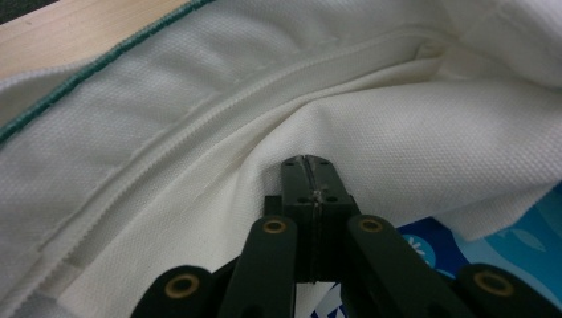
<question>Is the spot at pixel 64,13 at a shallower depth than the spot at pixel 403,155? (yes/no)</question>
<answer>no</answer>
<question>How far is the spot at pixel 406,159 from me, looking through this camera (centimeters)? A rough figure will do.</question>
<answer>It's 9 centimetres away.</answer>
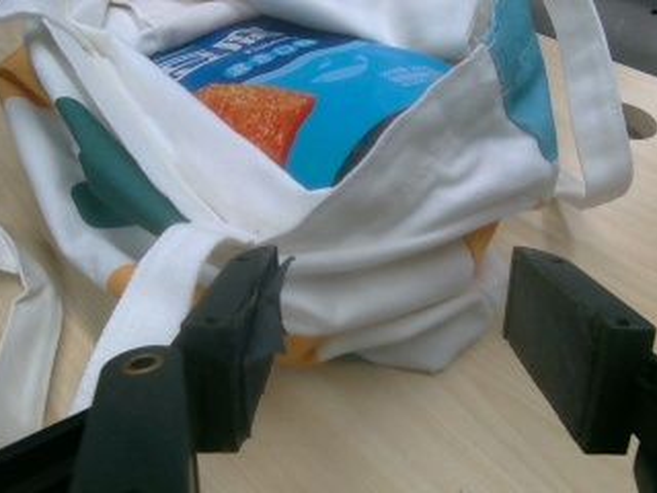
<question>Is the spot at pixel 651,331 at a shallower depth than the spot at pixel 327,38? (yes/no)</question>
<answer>yes</answer>
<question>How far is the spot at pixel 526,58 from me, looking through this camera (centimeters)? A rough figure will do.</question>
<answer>It's 17 centimetres away.</answer>
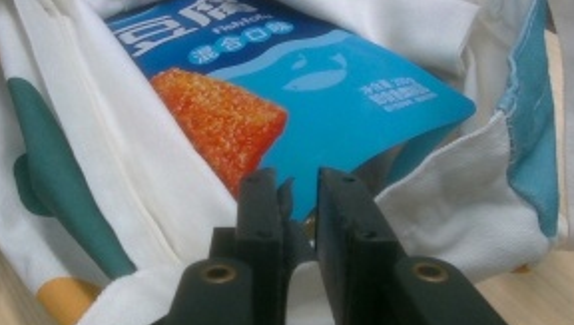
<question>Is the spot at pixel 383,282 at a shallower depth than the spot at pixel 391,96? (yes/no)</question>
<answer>yes</answer>
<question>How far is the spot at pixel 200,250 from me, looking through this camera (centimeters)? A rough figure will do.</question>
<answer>It's 14 centimetres away.</answer>
